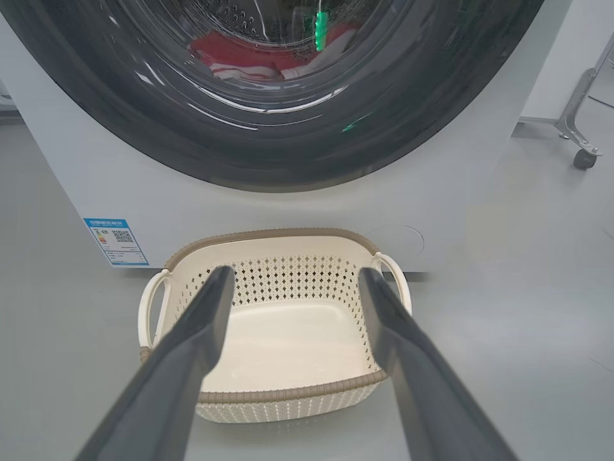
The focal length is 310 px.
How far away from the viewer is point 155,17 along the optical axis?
321mm

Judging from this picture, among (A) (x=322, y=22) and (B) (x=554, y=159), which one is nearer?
(A) (x=322, y=22)

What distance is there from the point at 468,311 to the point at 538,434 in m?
0.192

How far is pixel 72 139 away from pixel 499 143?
1.697ft

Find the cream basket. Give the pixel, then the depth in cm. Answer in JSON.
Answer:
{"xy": [289, 392], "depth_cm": 28.5}

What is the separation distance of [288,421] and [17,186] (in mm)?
856

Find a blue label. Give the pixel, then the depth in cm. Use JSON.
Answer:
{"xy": [116, 241], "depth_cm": 49.2}

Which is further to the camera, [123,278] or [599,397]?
[123,278]

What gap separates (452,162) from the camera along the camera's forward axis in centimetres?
39.7

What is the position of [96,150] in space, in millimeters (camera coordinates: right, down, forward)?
(-262, -99, 387)

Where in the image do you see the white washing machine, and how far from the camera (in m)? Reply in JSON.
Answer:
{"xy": [85, 186], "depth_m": 0.423}

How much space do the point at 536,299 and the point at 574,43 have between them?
0.764m

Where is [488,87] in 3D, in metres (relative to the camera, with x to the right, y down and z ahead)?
(0.190, -0.150, 0.334)

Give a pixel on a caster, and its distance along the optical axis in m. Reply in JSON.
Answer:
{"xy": [580, 153], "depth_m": 0.918}

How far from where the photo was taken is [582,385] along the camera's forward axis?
1.430 feet

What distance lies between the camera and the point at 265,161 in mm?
347

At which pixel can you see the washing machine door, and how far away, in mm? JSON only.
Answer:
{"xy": [276, 153], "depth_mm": 343}

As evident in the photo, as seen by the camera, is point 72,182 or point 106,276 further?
point 106,276

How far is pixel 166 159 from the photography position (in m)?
0.352

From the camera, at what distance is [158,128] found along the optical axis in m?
0.331

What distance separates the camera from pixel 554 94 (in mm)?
941

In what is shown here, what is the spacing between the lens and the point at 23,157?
0.843 m
